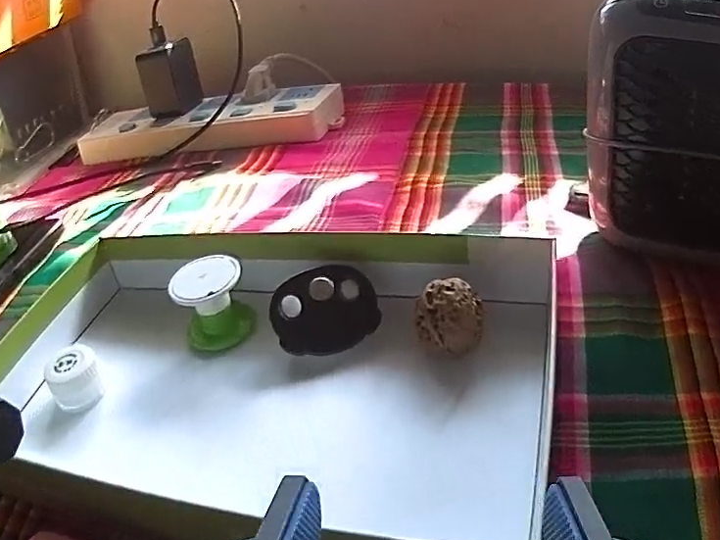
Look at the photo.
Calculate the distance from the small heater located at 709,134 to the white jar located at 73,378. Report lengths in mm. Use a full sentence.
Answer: Measured point to point, the small heater located at 709,134 and the white jar located at 73,378 are 296 mm apart.
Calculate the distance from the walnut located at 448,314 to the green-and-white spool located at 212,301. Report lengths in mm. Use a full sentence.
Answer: Measured point to point, the walnut located at 448,314 and the green-and-white spool located at 212,301 are 105 mm apart.
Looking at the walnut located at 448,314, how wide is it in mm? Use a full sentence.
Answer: Edge to edge, the walnut located at 448,314 spans 28 mm.
